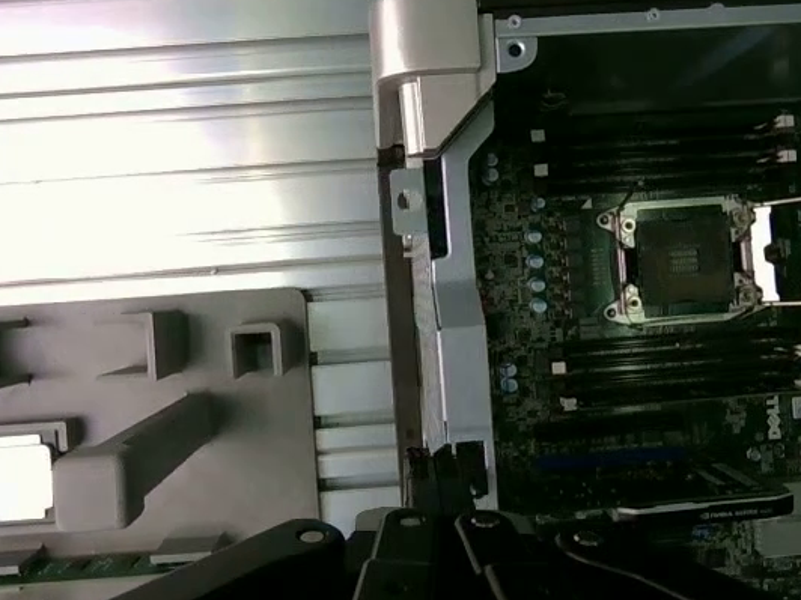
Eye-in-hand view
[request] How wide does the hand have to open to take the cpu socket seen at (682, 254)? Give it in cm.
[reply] About 8.2 cm across.
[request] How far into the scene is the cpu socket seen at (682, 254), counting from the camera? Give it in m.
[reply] Depth: 0.358 m.
